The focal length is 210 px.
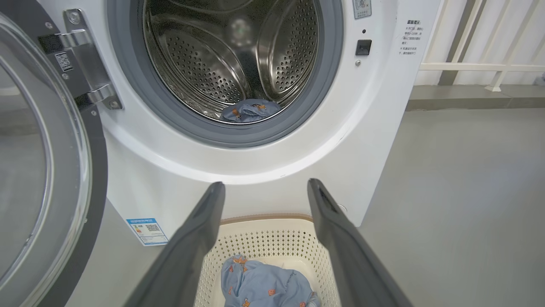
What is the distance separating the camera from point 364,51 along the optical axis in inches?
11.65

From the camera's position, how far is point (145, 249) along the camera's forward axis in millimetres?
507

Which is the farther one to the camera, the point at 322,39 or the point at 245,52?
the point at 245,52

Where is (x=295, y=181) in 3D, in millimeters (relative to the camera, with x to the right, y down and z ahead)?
(46, 63, 408)

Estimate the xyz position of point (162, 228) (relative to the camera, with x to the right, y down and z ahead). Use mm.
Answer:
(-246, 176, 457)

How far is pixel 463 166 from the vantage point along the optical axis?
72.8 cm

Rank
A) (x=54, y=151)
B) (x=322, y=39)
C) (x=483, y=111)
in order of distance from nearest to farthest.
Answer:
(x=54, y=151) < (x=322, y=39) < (x=483, y=111)

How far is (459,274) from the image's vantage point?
42.9 cm

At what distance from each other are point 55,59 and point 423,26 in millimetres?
447

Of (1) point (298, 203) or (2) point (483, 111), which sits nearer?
(1) point (298, 203)

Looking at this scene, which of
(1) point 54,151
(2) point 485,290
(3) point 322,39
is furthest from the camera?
(2) point 485,290

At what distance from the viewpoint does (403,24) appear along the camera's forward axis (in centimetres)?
26.5

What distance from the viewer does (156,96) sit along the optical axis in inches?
12.05

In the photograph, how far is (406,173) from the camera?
0.706 metres

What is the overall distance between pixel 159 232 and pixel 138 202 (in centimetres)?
10.7

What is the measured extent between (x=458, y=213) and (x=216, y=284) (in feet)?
2.173

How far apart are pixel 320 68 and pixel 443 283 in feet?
1.663

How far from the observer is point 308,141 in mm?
375

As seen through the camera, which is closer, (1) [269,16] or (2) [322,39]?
(2) [322,39]

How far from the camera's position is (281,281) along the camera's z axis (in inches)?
15.54

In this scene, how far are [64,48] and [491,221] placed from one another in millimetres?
945

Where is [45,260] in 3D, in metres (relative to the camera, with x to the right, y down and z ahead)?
(-0.189, 0.092, 0.160)

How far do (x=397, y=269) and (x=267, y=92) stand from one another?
0.550 meters
